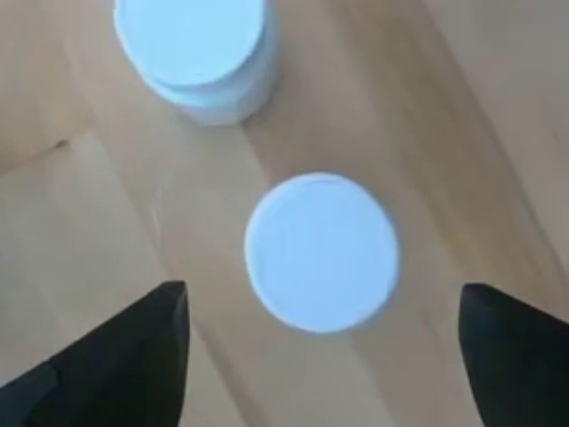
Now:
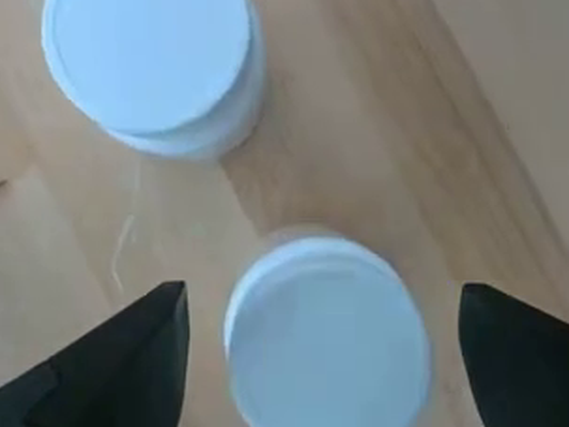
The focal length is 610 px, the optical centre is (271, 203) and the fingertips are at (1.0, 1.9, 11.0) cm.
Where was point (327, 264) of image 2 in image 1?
[324, 186]
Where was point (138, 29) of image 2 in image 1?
[183, 11]
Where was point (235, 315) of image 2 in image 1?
[252, 234]
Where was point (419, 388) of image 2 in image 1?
[387, 287]
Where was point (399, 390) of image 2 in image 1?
[375, 281]
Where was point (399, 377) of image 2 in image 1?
[375, 272]
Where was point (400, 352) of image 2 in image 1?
[376, 261]
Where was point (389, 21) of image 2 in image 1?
[383, 12]
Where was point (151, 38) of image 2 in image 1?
[192, 18]
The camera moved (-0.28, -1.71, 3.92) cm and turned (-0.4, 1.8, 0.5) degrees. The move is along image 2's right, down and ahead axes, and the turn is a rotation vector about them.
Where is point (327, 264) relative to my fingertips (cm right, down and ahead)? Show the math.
Match in image 1: (324, 186)
Lens distortion: small
Corrected for the turn = (324, 186) rotated by (0.4, -1.8, -0.5) degrees = (305, 181)
Disparity in y = 181 − 264 = -83 px
Pixels from centre = 181 − 203 = -22 px
Depth = (focal length × move down − pixels from centre × move ahead) / disparity = (610 × (-1.71) − (-22) × 3.92) / (-83) = (-1043.1 − (-86.24)) / (-83) = -956.86 / (-83) = 11.5 cm
Right of the camera = (x − centre x) × depth / focal length = (327 − 271) × 11.5 / 610 = 1.1 cm
Down from the camera = (y − centre y) × depth / focal length = (264 − 203) × 11.5 / 610 = 1.1 cm
Offset = (right, down, depth) − fingertips = (1.1, 1.1, 11.5) − (1.0, 1.9, 11.0) = (0.1, -0.8, 0.5) cm
If I closed now, would that point be between the fingertips? maybe
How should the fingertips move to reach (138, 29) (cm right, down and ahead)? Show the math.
Match in image 1: (183, 11)
Lens distortion: small
Corrected for the turn = (183, 11) rotated by (0.4, -1.8, -0.5) degrees = (161, 6)
Disparity in x = 161 − 138 = 23 px
Pixels from centre = 161 − 271 = -110 px
Depth = (focal length × move right − pixels from centre × move ahead) / disparity = (610 × (-0.28) − (-110) × 3.92) / 23 = (-170.8 − (-431.2)) / 23 = 260.4 / 23 = 11.3 cm
Right of the camera = (x − centre x) × depth / focal length = (138 − 271) × 11.3 / 610 = -2.5 cm
Down from the camera = (y − centre y) × depth / focal length = (29 − 203) × 11.3 / 610 = -3.2 cm
Offset = (right, down, depth) − fingertips = (-2.5, -3.2, 11.3) − (1.0, 1.9, 11.0) = (-3.5, -5.1, 0.3) cm
If I closed now, would that point be between the fingertips? no
